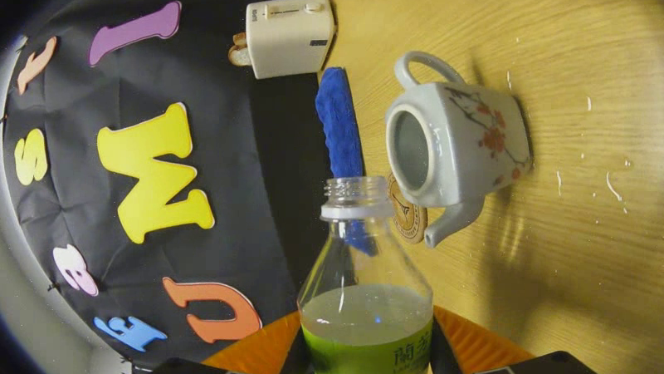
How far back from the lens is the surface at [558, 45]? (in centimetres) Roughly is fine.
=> From the lens, the surface at [558, 45] is about 8 cm away.
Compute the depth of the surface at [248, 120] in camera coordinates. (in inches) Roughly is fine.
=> Seen from the camera, the surface at [248, 120] lies at a depth of 22 in.
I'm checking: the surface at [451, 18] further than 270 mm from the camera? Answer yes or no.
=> No.
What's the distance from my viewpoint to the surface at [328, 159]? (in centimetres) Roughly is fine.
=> The range from the camera to the surface at [328, 159] is 61 cm.
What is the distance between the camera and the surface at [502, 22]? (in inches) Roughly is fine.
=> The range from the camera to the surface at [502, 22] is 4 in.
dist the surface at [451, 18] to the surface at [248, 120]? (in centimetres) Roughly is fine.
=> distance from the surface at [451, 18] to the surface at [248, 120] is roughly 48 cm
